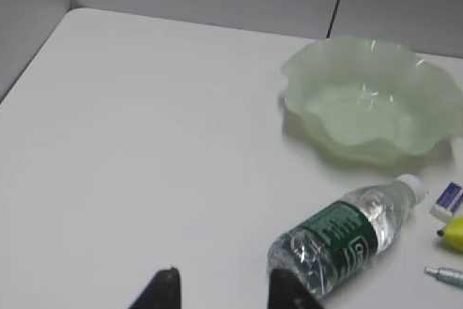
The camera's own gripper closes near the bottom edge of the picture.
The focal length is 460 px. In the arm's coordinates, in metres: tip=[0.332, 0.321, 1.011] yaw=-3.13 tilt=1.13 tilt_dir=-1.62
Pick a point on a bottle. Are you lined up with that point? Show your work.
Bottle: pixel (344, 237)
Where the gripper would land if it went straight down: below the image
Error right in the image ≈ 0.126 m
Error up in the image ≈ 0.165 m
Image right, in the arm's axes = (cos(yaw), sin(yaw)) = (cos(-3.13), sin(-3.13)) = (-1.000, -0.012)
Image up, in the arm's axes = (-sin(yaw), cos(yaw)) = (0.012, -1.000)
Move = error right × image right + error up × image up = 0.126 × (-1.000, -0.012) + 0.165 × (0.012, -1.000) = (-0.124, -0.167) m
Target = tip + move = (0.332, 0.321) + (-0.124, -0.167) = (0.208, 0.154) m
Length of the move = √((-0.124)² + (-0.167)²) = 0.208 m
Lined up (within 0.02 m)? 0.208 ≥ 0.02, so no
